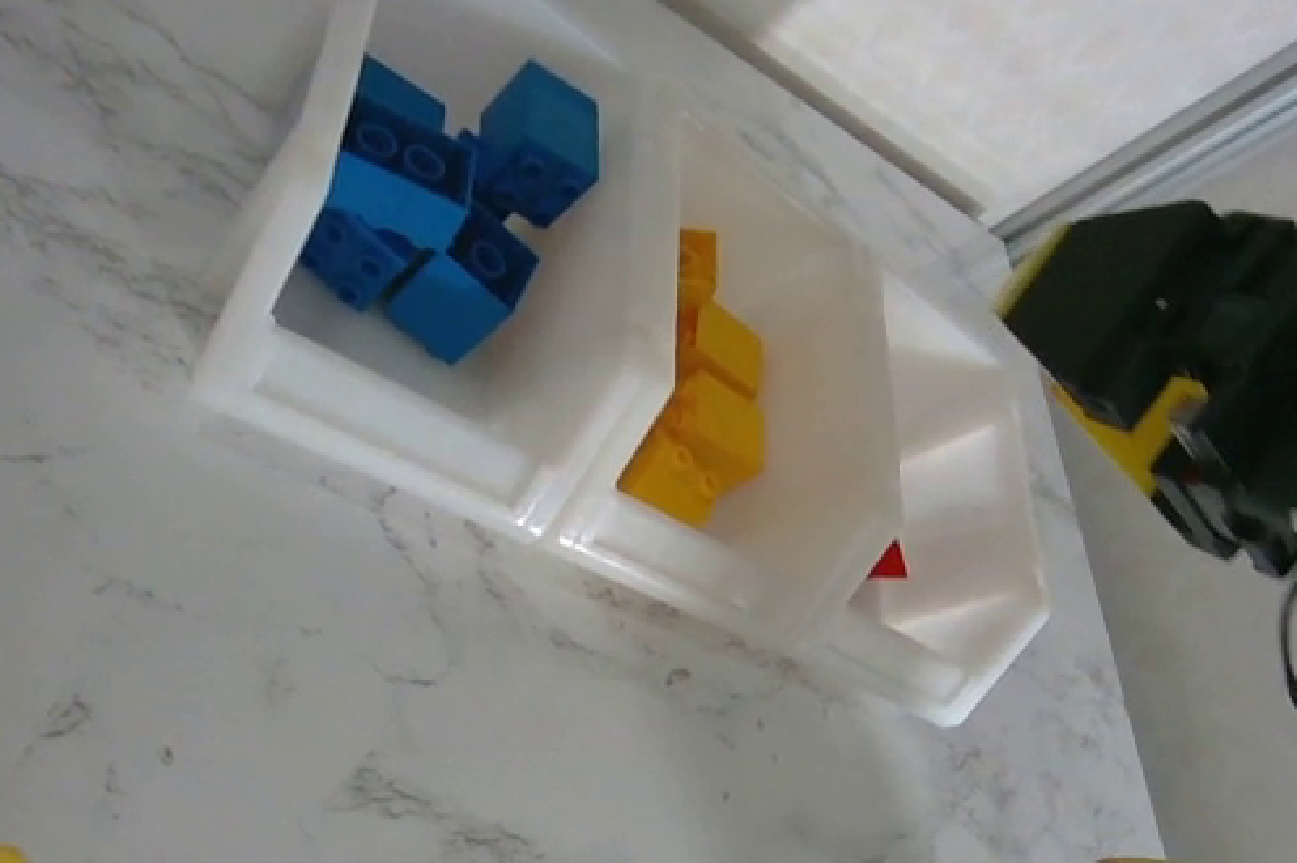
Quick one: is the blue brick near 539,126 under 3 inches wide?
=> yes
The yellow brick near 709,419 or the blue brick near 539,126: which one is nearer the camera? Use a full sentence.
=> Weighing the yellow brick near 709,419 against the blue brick near 539,126 for camera distance, the nearer is the blue brick.
